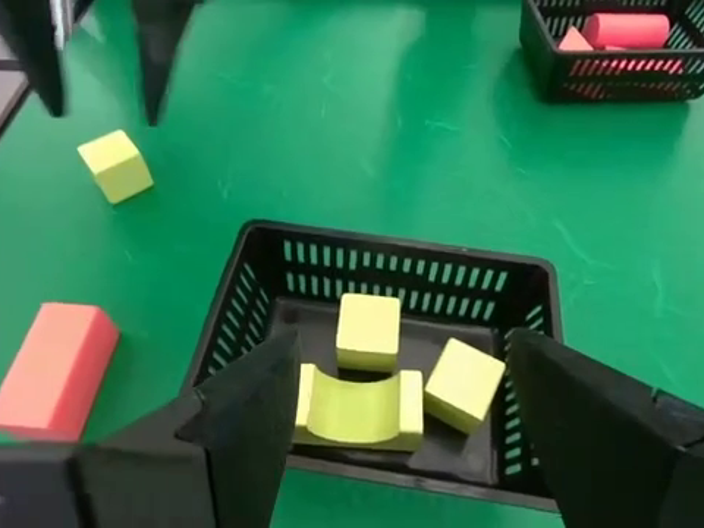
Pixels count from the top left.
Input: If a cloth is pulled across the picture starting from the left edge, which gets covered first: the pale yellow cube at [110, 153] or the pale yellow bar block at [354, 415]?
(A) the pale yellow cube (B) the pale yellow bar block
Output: A
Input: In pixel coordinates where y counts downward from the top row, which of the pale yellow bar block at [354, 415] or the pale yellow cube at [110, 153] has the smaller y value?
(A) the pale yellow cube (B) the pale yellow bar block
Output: A
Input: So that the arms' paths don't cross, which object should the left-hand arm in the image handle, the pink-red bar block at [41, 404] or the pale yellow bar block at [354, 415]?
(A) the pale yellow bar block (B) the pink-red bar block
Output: B
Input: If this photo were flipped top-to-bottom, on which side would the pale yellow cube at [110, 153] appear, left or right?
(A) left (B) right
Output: A
